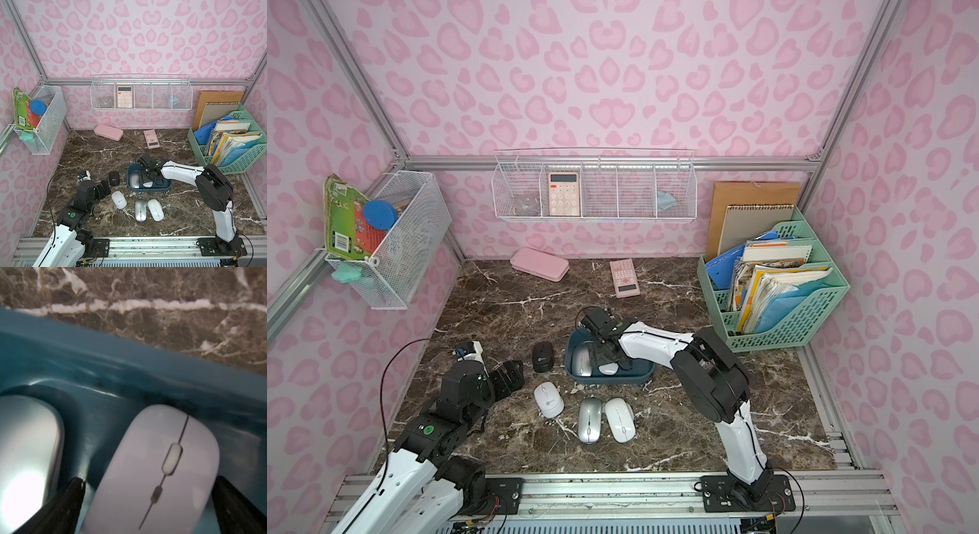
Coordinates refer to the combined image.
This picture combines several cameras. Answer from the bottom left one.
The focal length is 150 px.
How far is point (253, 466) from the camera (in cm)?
10.1
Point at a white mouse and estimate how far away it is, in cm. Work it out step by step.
Position in the image: (155, 470)
Opposite edges: (109, 463), (205, 505)
Size in pixels = sqrt((205 - 109)^2 + (505 - 463)^2) = 105 px
Real size ≈ 5.2 cm
Depth = focal length * real size / size in pixels = 150 * 5.2 / 105 = 7.4 cm
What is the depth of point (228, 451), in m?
0.101
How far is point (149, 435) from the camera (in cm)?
7.7
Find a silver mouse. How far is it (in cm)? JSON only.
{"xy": [7, 463], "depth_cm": 8.5}
